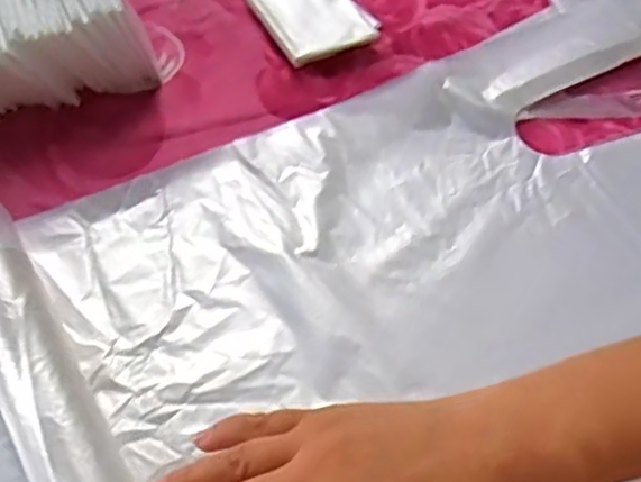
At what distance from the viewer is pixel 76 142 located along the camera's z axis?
1.479ft

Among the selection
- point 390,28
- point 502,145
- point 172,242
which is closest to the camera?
point 172,242

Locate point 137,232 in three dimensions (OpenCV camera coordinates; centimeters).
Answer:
(-10.3, -0.5, 41.4)

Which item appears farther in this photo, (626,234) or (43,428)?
(626,234)

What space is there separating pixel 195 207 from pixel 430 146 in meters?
0.149

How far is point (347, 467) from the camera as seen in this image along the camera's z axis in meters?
0.277

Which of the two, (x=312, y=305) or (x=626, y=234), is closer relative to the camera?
(x=312, y=305)

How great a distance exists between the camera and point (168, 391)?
0.362 m

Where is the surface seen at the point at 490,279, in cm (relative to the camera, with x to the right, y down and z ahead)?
(9.3, 2.1, 41.4)

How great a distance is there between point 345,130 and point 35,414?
25.0 centimetres

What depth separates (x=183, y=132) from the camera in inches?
18.19

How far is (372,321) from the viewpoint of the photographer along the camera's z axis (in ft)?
1.288

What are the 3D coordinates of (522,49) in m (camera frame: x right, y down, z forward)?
(0.132, -0.124, 0.507)

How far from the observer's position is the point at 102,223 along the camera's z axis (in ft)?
1.360

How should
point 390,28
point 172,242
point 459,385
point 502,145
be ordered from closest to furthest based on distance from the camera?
point 459,385
point 172,242
point 502,145
point 390,28

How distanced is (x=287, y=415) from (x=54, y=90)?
0.863ft

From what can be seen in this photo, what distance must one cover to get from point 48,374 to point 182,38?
272 millimetres

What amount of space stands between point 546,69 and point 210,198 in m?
0.236

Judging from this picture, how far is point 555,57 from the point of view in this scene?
1.650 feet

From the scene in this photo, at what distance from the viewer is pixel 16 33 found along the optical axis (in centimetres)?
42.4

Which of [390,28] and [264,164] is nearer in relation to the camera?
[264,164]

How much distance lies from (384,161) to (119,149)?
0.531ft

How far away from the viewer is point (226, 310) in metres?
0.391
